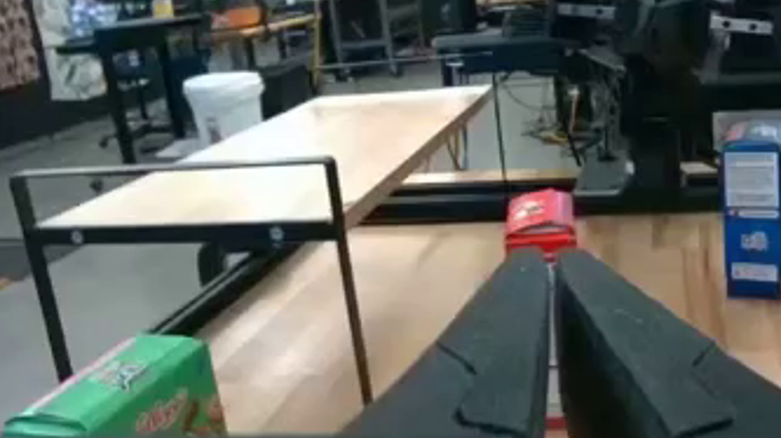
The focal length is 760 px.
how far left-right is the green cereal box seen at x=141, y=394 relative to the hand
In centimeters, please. 14 cm to the left
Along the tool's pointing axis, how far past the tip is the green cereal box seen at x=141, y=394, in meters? around 0.15 m
